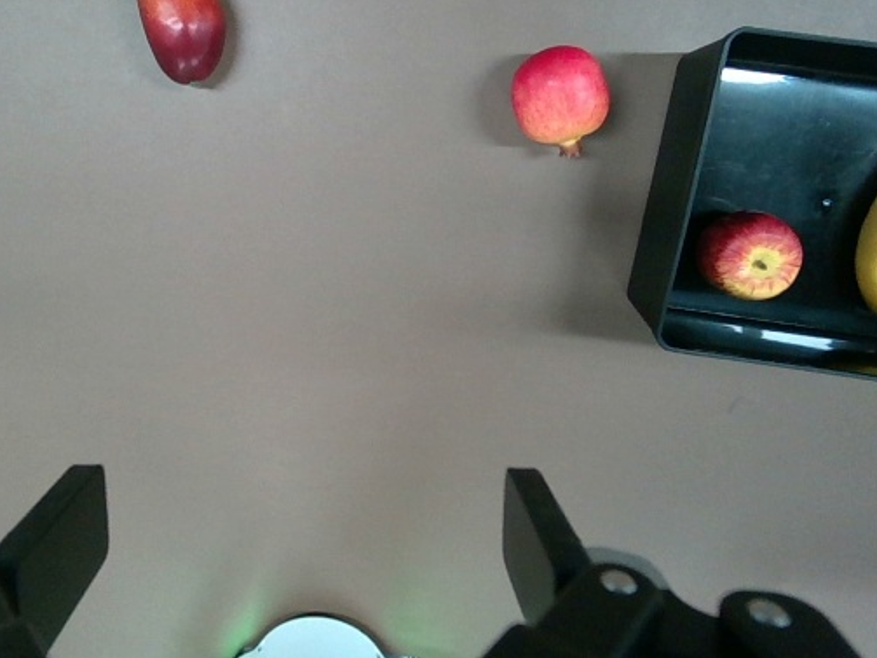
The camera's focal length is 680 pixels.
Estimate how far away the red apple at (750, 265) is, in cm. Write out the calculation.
Physical size ~ 7.0 cm
Edges: (750, 212), (750, 299)
Size in pixels = 299 - 212 = 87 px
Distance = focal length * physical size / size in pixels = 680 * 7.0 / 87 = 54.7 cm
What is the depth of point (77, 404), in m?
0.677
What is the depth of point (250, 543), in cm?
69.6
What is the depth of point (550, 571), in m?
0.116
